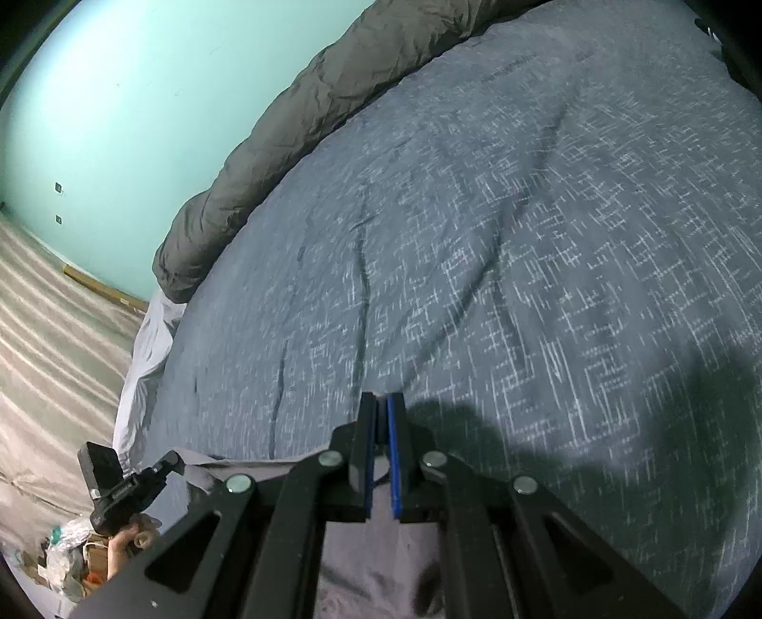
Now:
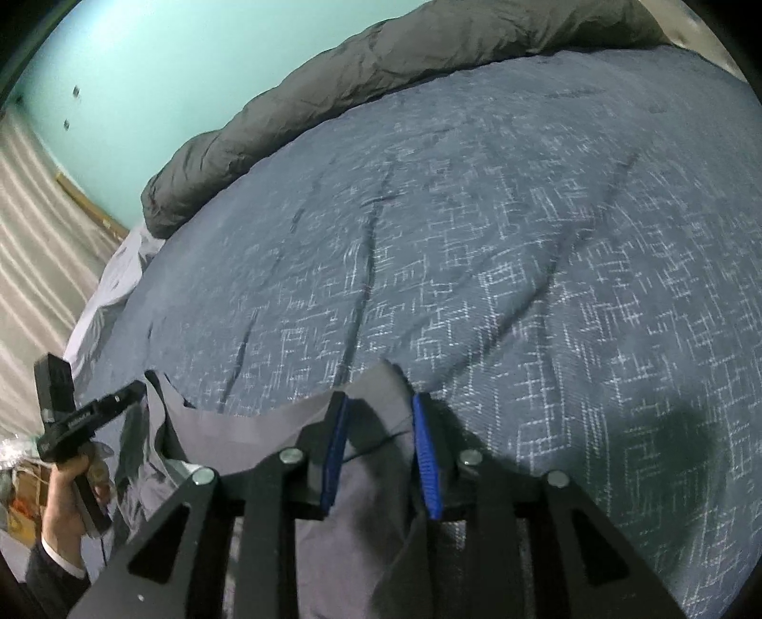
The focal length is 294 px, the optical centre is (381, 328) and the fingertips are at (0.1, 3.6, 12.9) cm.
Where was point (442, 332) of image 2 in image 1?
[422, 316]
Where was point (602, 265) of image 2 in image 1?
[539, 225]
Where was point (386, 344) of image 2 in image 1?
[386, 338]
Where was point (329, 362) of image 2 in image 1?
[347, 362]
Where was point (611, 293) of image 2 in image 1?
[550, 245]
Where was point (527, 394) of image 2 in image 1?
[492, 344]
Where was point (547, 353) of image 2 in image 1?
[504, 309]
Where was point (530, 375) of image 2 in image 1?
[491, 329]
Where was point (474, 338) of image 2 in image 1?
[445, 313]
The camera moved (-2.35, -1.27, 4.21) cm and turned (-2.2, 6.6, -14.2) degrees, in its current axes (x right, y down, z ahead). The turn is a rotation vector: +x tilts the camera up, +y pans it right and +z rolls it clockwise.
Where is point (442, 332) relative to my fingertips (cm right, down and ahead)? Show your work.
In image 1: (422, 316)
Lens distortion: small
Corrected for the turn = (422, 316) rotated by (2.2, -6.6, 14.2) degrees = (391, 311)
Shift in x = 391 − 442 = -51 px
Pixels from centre = 391 − 381 = 10 px
Depth = (focal length × move right − pixels from centre × move ahead) ÷ shift = (294 × (-2.35) − 10 × 4.21) ÷ (-51) = (-690.9 − 42.1) ÷ (-51) = -733 ÷ (-51) = 14.4 cm
Right of the camera = (x − centre x) × depth ÷ focal length = (442 − 381) × 14.4 ÷ 294 = 3.0 cm
Down from the camera = (y − centre y) × depth ÷ focal length = (332 − 328) × 14.4 ÷ 294 = 0.2 cm
Offset = (right, down, depth) − fingertips = (3.0, 0.2, 14.4) − (0.1, 3.6, 12.9) = (2.9, -3.4, 1.5) cm
Would the fingertips close on that exact spot? no
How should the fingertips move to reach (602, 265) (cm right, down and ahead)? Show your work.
In image 1: (539, 225)
Lens distortion: too large to triangulate
Depth ≈ 11.9 cm
Right of the camera ≈ 11.5 cm
Down from the camera ≈ -3.3 cm
Offset = (right, down, depth) − fingertips = (11.5, -3.3, 11.9) − (0.1, 3.6, 12.9) = (11.4, -6.9, -1.0) cm
Would the fingertips close on that exact spot? no
